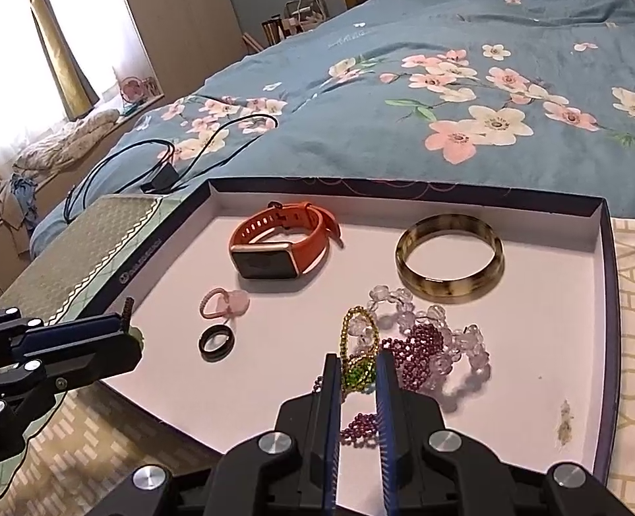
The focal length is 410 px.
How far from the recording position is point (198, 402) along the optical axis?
204mm

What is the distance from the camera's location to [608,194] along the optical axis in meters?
0.324

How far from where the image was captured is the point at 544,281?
7.69 inches

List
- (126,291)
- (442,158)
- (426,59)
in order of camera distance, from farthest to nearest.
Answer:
(426,59) > (442,158) > (126,291)

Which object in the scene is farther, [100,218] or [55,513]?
[100,218]

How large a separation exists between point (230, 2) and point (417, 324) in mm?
3056

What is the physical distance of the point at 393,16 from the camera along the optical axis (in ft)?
4.306

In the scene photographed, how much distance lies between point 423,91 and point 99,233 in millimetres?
470

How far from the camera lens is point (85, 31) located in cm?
197.7

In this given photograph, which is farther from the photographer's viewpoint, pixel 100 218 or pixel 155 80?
pixel 155 80

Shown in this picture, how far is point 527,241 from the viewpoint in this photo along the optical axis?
219 mm

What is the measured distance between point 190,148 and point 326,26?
958 mm

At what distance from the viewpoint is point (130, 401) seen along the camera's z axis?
0.611 ft

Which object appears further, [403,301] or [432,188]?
[432,188]

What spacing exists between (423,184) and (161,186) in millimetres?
604

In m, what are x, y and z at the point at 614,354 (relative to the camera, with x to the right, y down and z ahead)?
(0.116, 0.038, 0.125)

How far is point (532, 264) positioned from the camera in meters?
0.206

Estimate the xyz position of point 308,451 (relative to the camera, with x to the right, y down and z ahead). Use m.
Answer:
(-0.002, 0.041, 0.080)

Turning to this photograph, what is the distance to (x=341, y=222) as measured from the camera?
0.927 feet

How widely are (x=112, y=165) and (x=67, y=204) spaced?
17.2 cm

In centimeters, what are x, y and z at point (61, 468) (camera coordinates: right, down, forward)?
(-16.3, 12.7, 19.0)

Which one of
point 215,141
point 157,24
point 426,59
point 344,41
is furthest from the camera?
point 157,24

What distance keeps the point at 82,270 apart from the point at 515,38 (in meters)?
0.930
